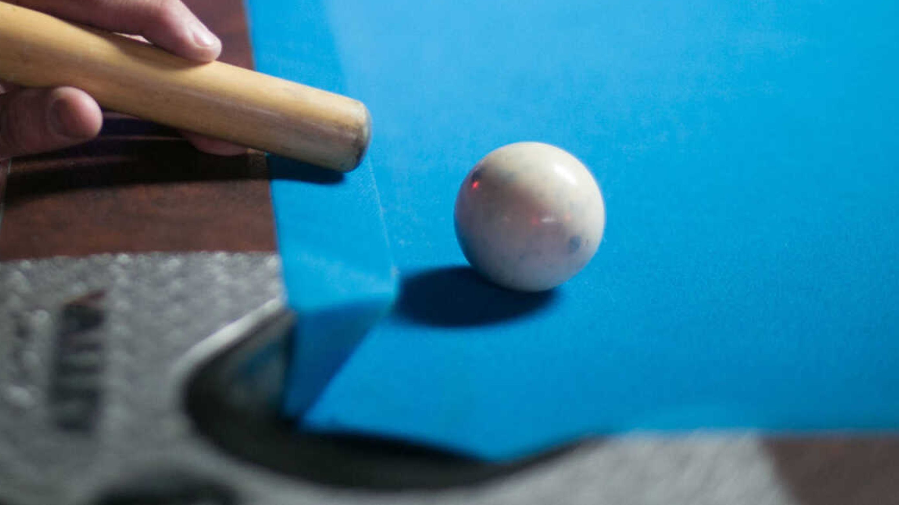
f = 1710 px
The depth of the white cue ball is sixty-four centimetres.
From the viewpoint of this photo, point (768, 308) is sixty-six centimetres away.
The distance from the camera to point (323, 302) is sixty-one centimetres.
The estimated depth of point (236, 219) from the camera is sixty-seven centimetres.
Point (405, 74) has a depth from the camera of eighty-five centimetres.
